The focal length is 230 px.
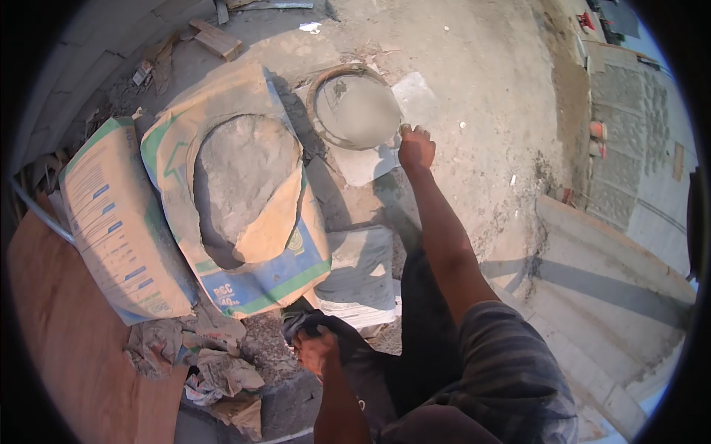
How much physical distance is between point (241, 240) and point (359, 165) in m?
0.468

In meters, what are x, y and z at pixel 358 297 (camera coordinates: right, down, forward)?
(0.008, 0.282, 0.873)

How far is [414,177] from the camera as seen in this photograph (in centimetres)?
46.3

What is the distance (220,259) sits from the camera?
1.803 ft

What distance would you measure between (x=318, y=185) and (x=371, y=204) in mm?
252

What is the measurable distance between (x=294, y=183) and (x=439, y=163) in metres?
0.758

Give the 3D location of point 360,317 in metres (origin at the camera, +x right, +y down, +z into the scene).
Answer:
(0.021, 0.407, 0.955)

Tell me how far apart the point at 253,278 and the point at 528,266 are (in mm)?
2395

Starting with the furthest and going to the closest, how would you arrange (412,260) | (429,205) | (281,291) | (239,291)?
(412,260), (281,291), (239,291), (429,205)

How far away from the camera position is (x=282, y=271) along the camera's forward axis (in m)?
0.599

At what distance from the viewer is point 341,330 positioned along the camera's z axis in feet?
1.869

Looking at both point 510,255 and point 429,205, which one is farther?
point 510,255

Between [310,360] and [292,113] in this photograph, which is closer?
[310,360]

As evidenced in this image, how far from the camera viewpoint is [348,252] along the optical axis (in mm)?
819

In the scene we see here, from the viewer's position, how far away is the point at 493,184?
4.063 ft

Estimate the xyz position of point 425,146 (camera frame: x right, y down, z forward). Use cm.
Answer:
(15.8, -18.1, 48.1)

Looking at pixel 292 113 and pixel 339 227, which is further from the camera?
pixel 339 227

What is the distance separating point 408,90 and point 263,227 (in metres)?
0.710

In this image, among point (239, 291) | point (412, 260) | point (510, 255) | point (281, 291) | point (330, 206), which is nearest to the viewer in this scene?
point (239, 291)

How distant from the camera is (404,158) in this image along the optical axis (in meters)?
0.492

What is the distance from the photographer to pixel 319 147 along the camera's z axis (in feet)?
2.474

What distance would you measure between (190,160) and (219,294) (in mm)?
346

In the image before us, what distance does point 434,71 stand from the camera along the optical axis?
78.9 cm
